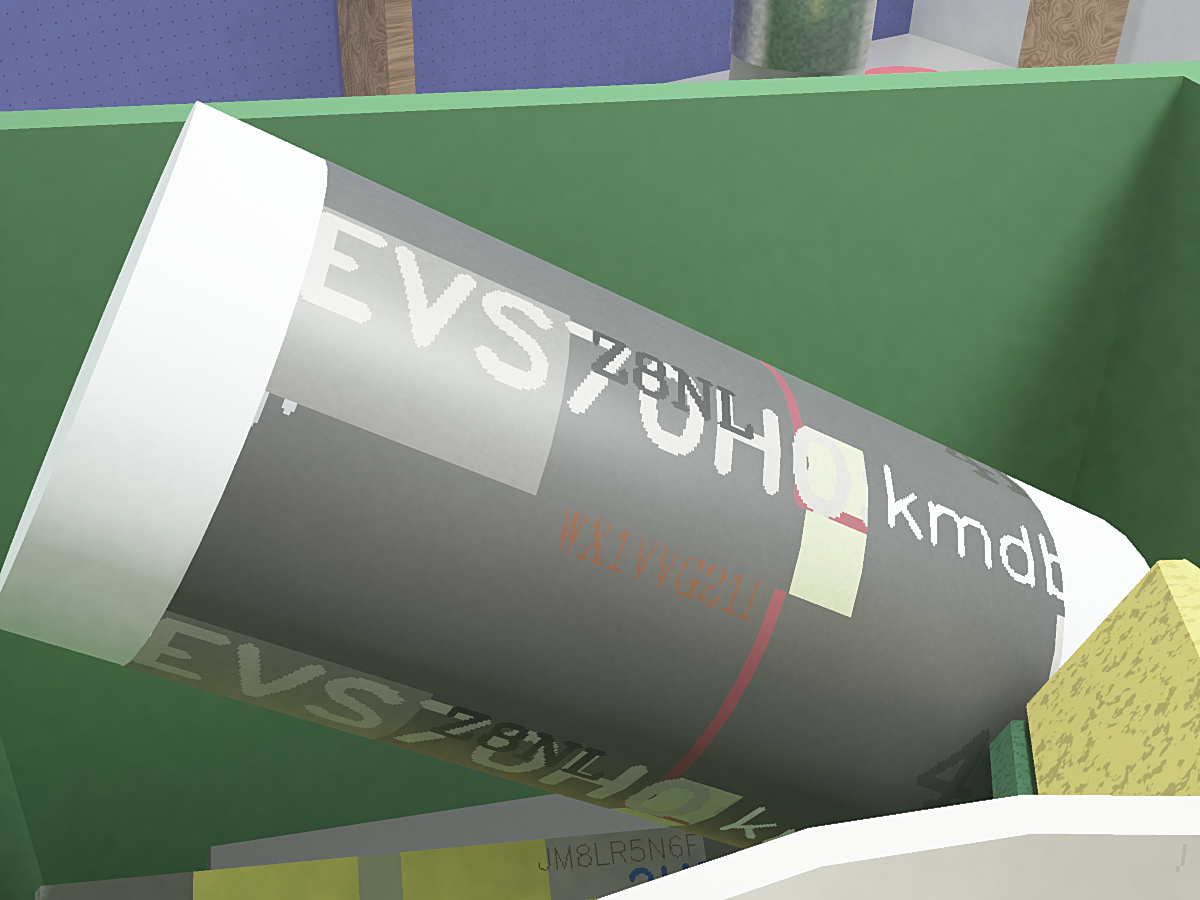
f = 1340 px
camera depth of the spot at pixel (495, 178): 24.0 cm
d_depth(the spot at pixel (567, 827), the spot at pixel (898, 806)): 8.7 cm
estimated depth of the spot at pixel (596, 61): 354.2 cm
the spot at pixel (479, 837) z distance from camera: 25.1 cm
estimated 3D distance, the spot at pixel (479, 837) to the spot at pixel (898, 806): 10.7 cm
